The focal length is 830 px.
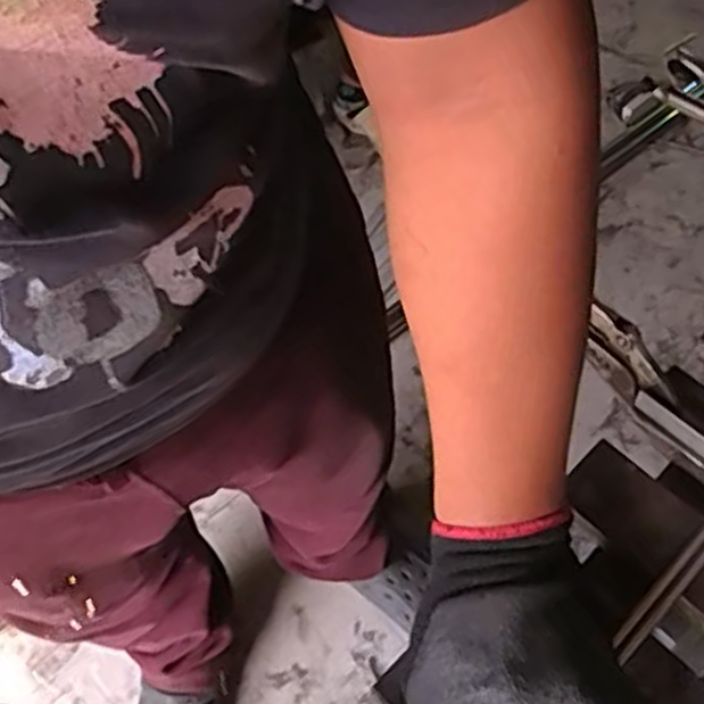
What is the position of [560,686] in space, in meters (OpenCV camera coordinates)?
(0.095, 0.151, 0.368)

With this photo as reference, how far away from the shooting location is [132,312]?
0.348m

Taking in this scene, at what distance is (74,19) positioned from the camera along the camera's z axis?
9.10 inches

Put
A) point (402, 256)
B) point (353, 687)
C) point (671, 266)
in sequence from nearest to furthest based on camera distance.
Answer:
point (402, 256) < point (353, 687) < point (671, 266)

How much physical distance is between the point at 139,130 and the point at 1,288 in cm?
7.3

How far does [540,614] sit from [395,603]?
0.924m

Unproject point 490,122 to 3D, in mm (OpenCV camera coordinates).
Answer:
(53, -87, 305)

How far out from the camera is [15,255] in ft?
0.996

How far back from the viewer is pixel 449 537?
0.424 m

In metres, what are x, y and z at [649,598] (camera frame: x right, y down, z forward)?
(0.163, 0.135, 0.435)

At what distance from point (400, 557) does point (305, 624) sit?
0.601 feet

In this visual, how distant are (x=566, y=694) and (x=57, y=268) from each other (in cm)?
27.6

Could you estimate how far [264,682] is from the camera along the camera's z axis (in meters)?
1.287

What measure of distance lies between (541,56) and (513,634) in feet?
0.845

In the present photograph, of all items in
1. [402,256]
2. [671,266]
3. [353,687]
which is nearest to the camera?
[402,256]

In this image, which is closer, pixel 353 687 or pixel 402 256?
pixel 402 256

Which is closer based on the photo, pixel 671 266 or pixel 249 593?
pixel 249 593

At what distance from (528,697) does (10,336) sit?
0.853 feet

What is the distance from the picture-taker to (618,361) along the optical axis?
50.9 cm

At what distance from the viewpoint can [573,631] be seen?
1.318 ft

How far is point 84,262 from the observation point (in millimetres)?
313

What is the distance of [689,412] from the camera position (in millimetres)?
490

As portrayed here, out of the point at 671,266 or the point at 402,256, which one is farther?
the point at 671,266
